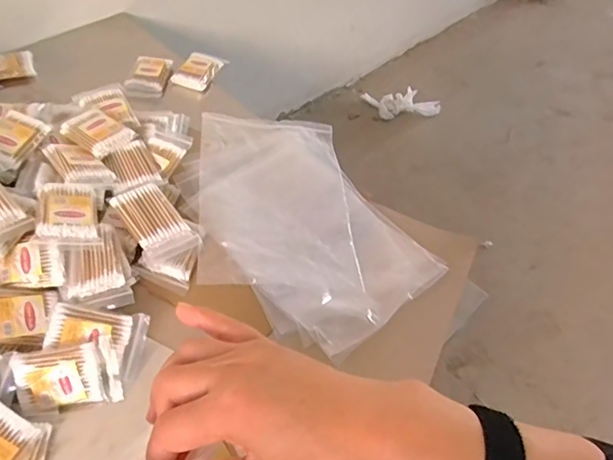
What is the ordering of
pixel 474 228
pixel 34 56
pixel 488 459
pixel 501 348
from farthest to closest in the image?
1. pixel 474 228
2. pixel 501 348
3. pixel 34 56
4. pixel 488 459

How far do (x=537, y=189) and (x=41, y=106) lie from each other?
129.6 cm

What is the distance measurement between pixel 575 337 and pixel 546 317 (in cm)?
7.3

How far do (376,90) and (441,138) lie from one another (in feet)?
0.994

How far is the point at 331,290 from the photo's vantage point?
1.924ft

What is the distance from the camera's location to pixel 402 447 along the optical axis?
241 mm

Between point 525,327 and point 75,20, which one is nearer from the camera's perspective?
point 525,327

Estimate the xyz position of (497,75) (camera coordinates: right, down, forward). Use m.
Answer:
(0.700, -0.567, 1.878)

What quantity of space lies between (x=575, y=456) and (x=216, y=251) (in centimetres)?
41.7

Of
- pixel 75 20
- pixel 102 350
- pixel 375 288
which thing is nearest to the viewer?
pixel 102 350

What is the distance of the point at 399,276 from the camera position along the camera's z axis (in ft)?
2.005

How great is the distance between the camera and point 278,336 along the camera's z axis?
1.819ft

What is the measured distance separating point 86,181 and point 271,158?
244 mm

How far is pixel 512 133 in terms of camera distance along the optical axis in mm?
1641

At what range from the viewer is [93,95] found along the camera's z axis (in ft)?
2.324

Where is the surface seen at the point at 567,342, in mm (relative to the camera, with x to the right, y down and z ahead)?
(590, 254, 1159)

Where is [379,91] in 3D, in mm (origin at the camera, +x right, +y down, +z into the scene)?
(249, -473, 1750)

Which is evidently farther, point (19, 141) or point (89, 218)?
point (19, 141)

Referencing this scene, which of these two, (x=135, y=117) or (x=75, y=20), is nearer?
(x=135, y=117)

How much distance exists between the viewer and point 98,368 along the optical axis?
48.9 cm

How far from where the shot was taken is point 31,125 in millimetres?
625

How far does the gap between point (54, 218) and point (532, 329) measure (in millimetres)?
1044

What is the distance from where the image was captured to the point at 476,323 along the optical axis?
1161 mm
